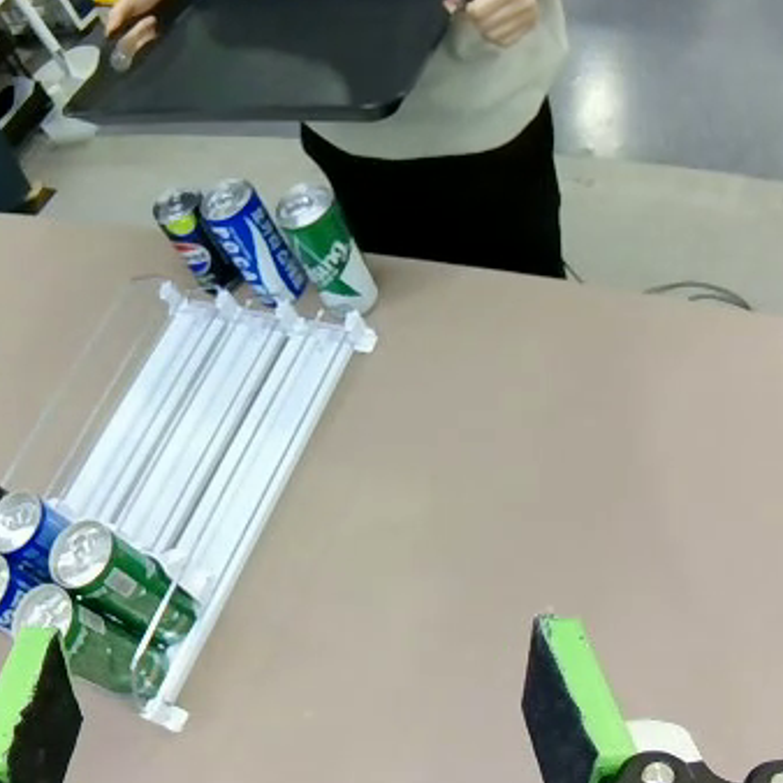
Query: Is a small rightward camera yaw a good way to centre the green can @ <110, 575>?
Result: no
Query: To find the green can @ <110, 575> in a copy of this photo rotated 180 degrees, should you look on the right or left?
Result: right
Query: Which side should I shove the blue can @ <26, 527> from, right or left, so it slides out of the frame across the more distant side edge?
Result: left
